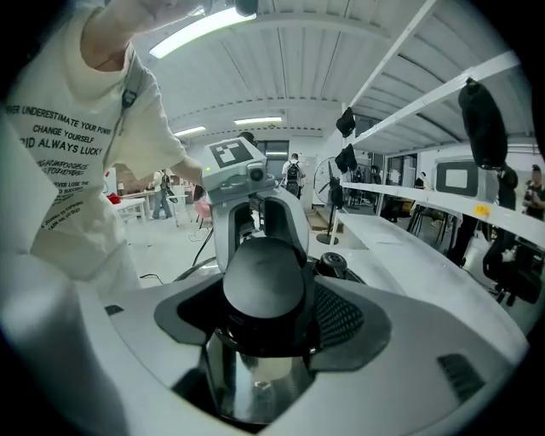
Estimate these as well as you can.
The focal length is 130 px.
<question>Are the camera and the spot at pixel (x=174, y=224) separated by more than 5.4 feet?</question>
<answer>Yes</answer>
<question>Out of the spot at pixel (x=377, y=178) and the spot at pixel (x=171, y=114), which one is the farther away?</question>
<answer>The spot at pixel (x=171, y=114)</answer>
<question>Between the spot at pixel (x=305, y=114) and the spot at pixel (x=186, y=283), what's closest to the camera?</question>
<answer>The spot at pixel (x=186, y=283)</answer>
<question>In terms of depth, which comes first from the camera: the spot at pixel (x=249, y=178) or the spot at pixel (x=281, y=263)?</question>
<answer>The spot at pixel (x=281, y=263)</answer>
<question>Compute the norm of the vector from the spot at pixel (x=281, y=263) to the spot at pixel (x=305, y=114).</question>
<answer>Approximately 13.5 feet</answer>
